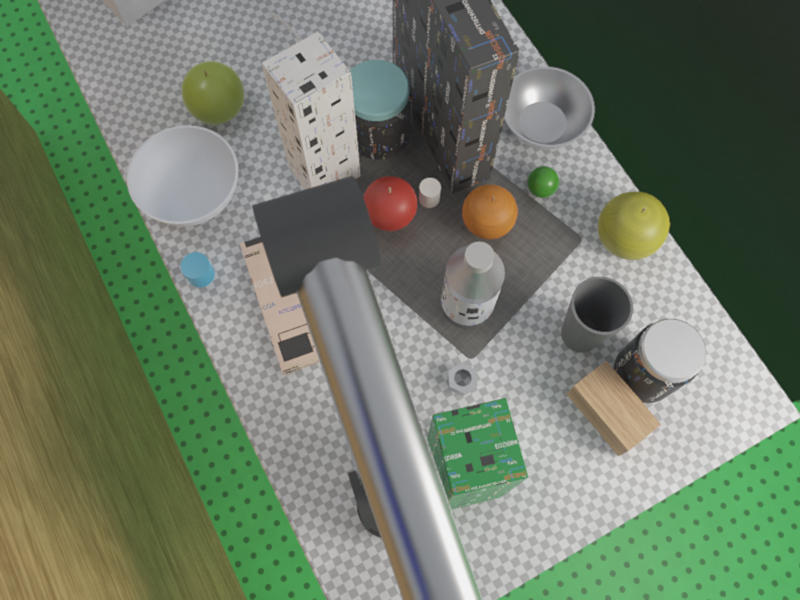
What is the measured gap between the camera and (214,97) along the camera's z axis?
3.157 feet

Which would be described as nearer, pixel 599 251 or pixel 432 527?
pixel 432 527

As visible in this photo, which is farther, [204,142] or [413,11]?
[204,142]

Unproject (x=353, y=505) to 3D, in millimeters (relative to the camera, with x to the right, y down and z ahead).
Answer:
(-52, 228, 863)

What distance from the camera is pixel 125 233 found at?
72.49 inches

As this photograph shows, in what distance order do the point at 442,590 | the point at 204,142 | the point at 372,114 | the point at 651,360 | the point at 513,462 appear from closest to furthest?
the point at 442,590, the point at 513,462, the point at 651,360, the point at 372,114, the point at 204,142

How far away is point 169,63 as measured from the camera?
3.459 feet

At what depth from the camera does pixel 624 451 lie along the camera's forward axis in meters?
0.85

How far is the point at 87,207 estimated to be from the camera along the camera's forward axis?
1863 mm

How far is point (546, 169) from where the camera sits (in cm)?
96.0

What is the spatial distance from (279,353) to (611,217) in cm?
42.0

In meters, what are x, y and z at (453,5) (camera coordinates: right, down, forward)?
(0.053, -0.291, 0.769)

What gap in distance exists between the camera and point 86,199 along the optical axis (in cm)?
187.0

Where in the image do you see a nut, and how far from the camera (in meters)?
(467,371), 0.900 meters

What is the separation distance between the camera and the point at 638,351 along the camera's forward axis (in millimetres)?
827

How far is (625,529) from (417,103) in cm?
106.9

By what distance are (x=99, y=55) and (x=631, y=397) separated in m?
0.82

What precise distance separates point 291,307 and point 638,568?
1062mm

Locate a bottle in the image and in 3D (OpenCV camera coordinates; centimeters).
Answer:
(471,285), at (7.5, -1.5, 81.9)
